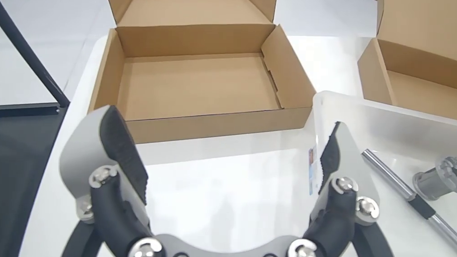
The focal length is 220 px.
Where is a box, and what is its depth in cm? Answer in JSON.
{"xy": [195, 59], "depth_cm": 47.3}
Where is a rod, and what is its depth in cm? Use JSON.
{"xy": [417, 202], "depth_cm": 29.3}
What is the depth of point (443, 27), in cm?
45.1
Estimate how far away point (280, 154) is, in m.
0.35
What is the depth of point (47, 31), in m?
1.35
